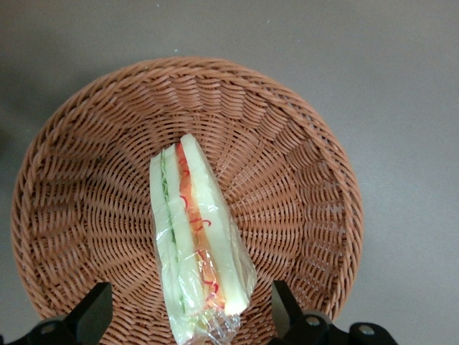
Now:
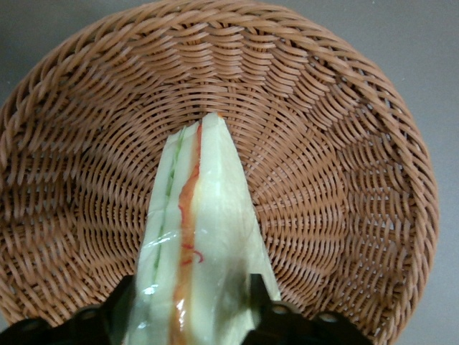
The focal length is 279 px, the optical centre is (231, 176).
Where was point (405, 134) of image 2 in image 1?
[326, 139]
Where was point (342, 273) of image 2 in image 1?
[304, 254]
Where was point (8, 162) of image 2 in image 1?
[33, 189]
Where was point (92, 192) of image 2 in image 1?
[97, 207]
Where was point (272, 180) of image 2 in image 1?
[235, 184]
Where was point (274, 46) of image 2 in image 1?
[219, 85]
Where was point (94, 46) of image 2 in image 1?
[90, 100]
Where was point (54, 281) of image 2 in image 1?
[72, 282]
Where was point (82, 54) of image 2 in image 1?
[82, 107]
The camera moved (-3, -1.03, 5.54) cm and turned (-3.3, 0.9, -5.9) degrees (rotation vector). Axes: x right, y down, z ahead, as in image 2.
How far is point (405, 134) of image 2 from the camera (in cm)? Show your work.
Match in image 1: (326, 139)
Lens distortion: small
With the camera's turn undone = (326, 139) rotated by (3.3, -0.9, 5.9) degrees = (326, 133)
Parallax in x = 326 − 405 = -79 px
Pixels from centre = 326 − 231 = 95 px
Depth = (focal length × move right − pixels from centre × move ahead) ÷ parallax = (279 × (-3) − 95 × 5.54) ÷ (-79) = (-837 − 526.3) ÷ (-79) = -1363.3 ÷ (-79) = 17.3 cm
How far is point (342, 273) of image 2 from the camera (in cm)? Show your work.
Match in image 1: (304, 254)
Lens distortion: small
With the camera's turn undone = (304, 254) rotated by (3.3, -0.9, 5.9) degrees = (291, 243)
Parallax in x = 291 − 342 = -51 px
Pixels from centre = 291 − 231 = 60 px
Depth = (focal length × move right − pixels from centre × move ahead) ÷ parallax = (279 × (-3) − 60 × 5.54) ÷ (-51) = (-837 − 332.4) ÷ (-51) = -1169.4 ÷ (-51) = 22.9 cm
